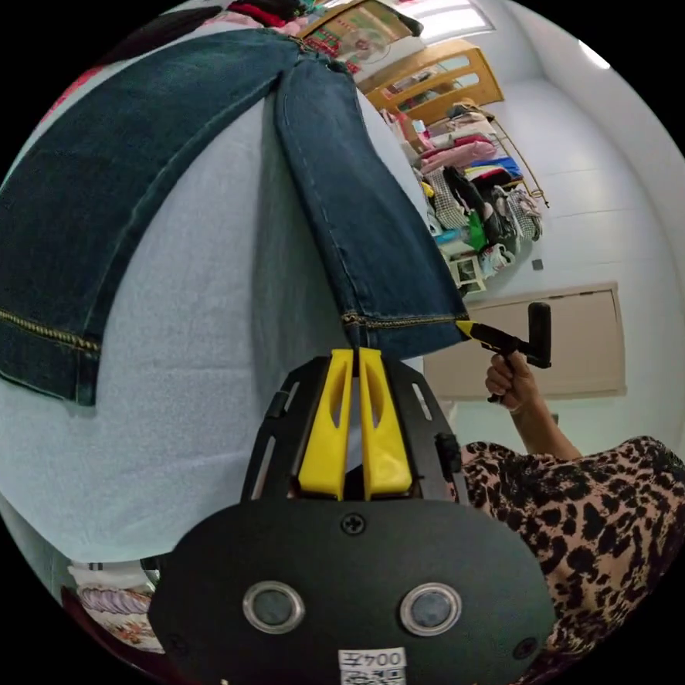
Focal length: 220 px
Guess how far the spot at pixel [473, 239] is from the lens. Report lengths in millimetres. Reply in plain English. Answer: Relative to the camera, the spot at pixel [473, 239] sits at a depth of 1490 millimetres.
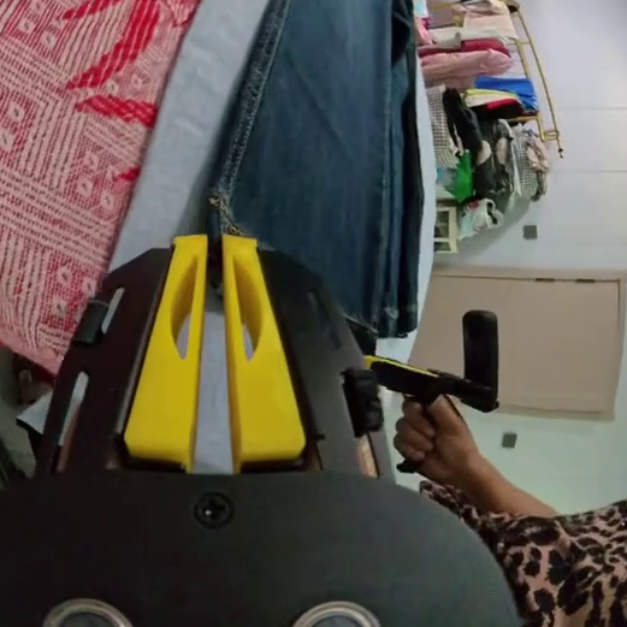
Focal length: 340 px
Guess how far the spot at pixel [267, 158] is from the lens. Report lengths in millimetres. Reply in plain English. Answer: Relative to the camera, the spot at pixel [267, 158] sits at a depth of 230 millimetres.
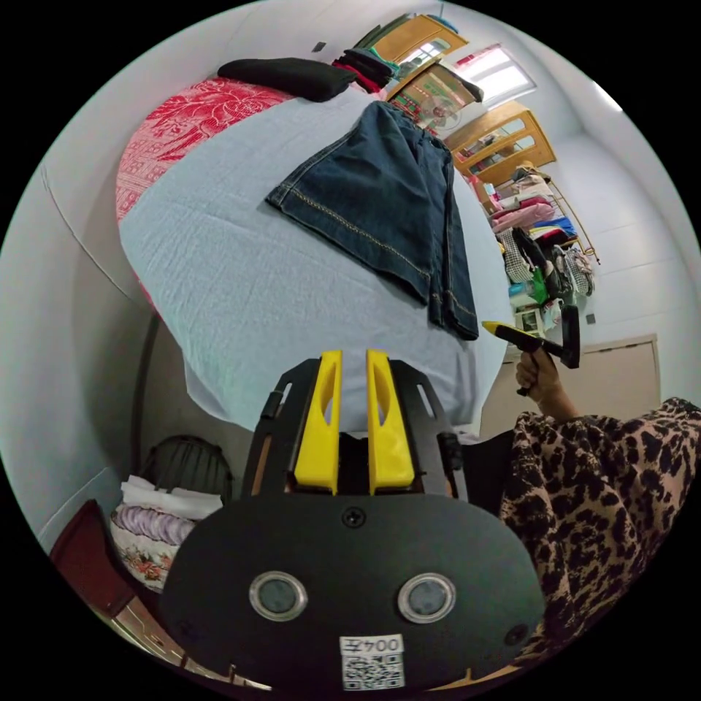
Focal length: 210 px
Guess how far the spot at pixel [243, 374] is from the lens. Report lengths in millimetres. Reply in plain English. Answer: Relative to the camera, the spot at pixel [243, 374] sits at a depth of 178 millimetres.
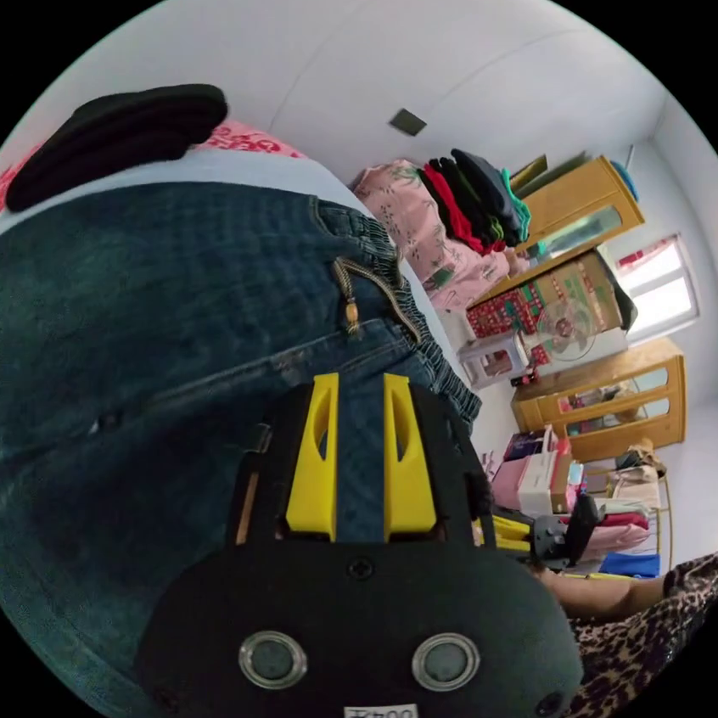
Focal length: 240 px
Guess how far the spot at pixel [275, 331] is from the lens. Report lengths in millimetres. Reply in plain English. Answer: Relative to the camera, the spot at pixel [275, 331] sits at a depth of 200 millimetres.
